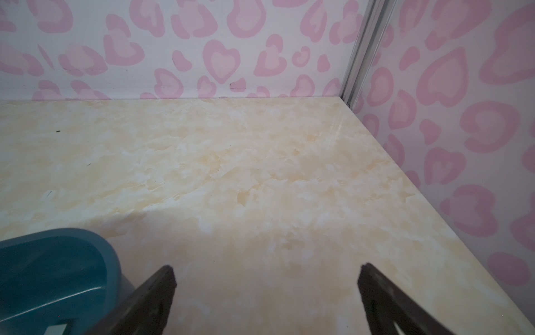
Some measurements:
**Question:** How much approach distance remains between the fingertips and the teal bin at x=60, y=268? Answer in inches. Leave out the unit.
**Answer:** 1.3

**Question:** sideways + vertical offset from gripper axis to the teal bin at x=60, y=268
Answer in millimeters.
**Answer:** left 154 / down 39

